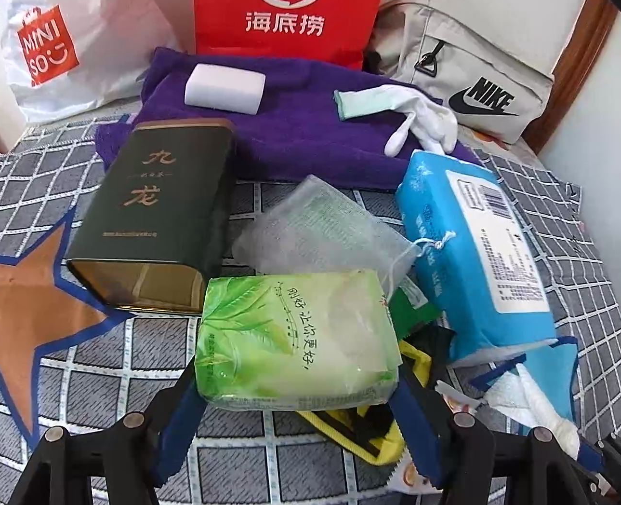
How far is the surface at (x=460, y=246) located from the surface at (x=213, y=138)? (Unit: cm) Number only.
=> 16.9
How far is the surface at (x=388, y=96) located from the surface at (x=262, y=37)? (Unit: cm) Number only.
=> 17.8
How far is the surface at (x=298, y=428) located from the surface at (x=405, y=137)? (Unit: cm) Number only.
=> 28.3
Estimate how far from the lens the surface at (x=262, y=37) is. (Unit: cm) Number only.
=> 30.6
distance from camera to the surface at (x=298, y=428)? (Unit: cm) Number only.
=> 14.4
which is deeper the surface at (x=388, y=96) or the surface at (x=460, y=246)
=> surface at (x=388, y=96)
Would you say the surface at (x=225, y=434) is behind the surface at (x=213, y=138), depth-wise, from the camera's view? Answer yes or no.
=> No
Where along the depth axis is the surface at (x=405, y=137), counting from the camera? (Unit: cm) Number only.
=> 28.7
